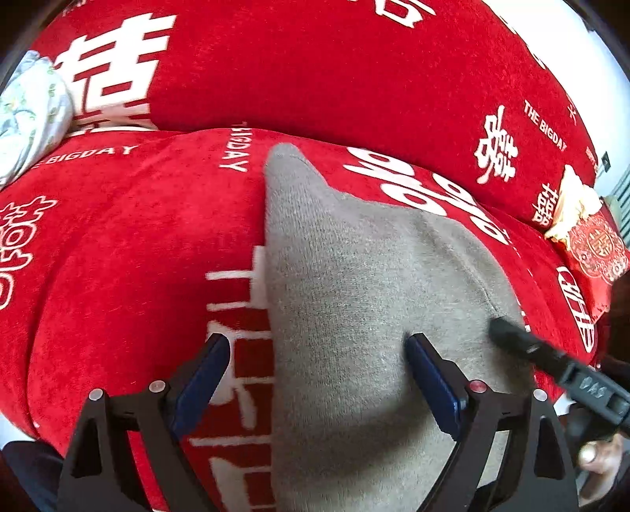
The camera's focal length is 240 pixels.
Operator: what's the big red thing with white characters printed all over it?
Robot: plush red bedding or cushions
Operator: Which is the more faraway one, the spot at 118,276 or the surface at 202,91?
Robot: The surface at 202,91.
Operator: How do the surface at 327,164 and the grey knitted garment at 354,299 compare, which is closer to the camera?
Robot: The grey knitted garment at 354,299.
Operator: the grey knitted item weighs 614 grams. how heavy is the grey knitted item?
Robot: it weighs 614 grams.
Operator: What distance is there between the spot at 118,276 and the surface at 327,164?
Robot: 30.5 centimetres.
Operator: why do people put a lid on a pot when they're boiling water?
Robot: it keeps the heat in so the water boils faster.
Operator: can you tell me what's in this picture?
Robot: a pair of dark gripper jaws is around a grey knitted item lying on plush red fabric printed with white characters, with a pale cloth and a red patterned item off to the sides.
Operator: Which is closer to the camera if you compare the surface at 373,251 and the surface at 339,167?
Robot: The surface at 373,251.
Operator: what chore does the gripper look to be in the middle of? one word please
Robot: laundry
